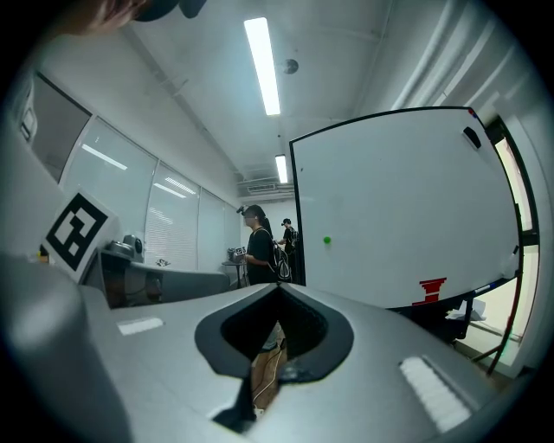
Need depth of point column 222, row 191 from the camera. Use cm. It's about 335.7 cm away.
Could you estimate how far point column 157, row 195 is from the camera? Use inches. About 60.4 in.
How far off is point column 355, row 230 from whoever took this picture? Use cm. Approximately 51.1 cm.
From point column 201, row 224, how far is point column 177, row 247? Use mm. approx 743 mm
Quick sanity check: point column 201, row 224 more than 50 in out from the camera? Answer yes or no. yes
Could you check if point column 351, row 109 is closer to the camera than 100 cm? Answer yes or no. no
